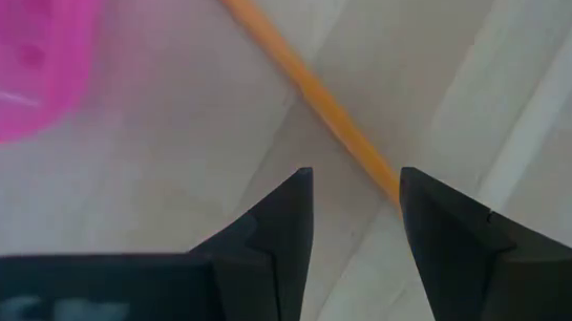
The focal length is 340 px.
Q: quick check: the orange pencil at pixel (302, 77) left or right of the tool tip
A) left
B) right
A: A
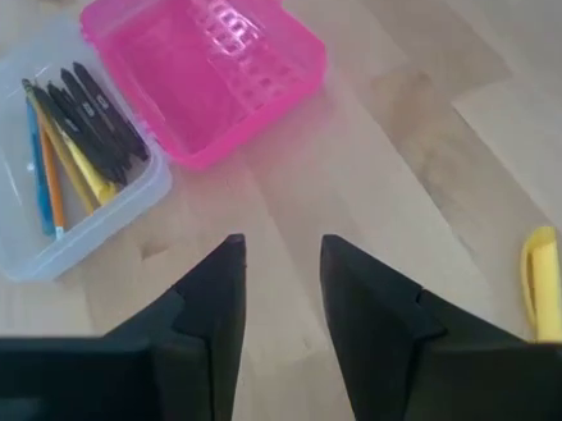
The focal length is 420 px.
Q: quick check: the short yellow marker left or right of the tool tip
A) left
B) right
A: B
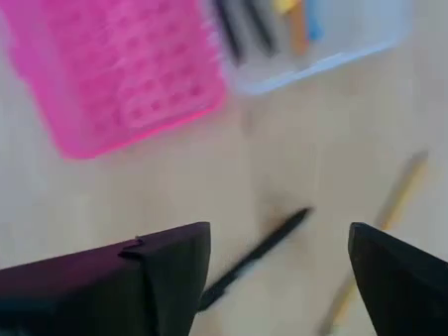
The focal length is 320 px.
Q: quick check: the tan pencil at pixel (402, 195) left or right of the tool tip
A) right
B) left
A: A
